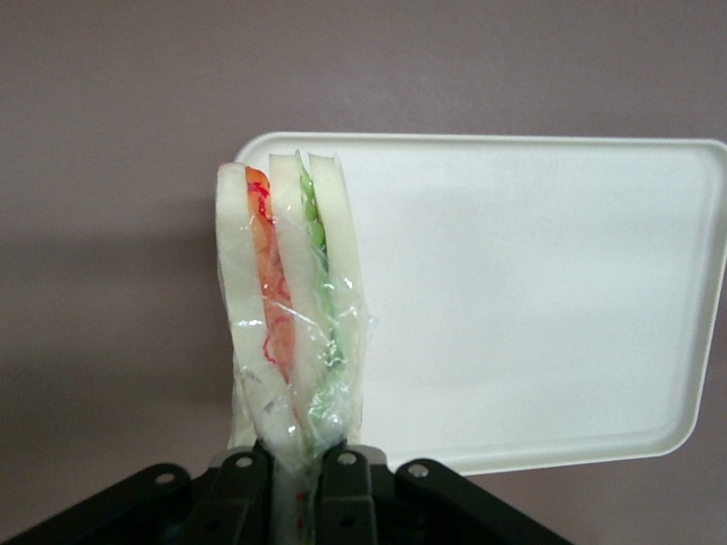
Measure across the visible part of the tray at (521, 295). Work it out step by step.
Physical size ≈ 27.4 cm
Edge pixels: (477, 474), (483, 137)
Apparent size = √((483 − 477)² + (474 − 137)²) = 337 px
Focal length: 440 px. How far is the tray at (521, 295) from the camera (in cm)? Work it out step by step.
Depth = focal length × physical size / apparent size = 440 × 27.4 / 337 = 35.8 cm
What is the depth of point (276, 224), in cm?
13.7
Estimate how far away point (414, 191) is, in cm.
31.9
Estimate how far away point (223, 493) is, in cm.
9.9
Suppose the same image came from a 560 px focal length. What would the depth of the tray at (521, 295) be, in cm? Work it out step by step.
Depth = focal length × physical size / apparent size = 560 × 27.4 / 337 = 45.5 cm
